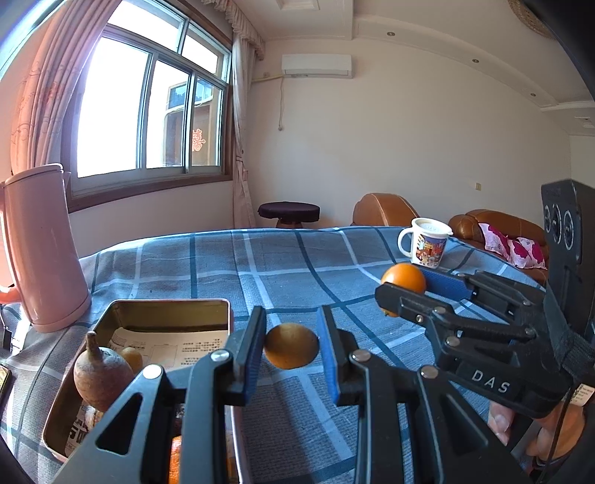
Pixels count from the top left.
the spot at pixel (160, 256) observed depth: 35 cm
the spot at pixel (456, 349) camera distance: 7 cm
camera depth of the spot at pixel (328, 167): 235 cm
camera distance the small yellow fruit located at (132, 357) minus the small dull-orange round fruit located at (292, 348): 6 cm
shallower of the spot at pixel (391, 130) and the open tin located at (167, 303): The open tin located at (167, 303)
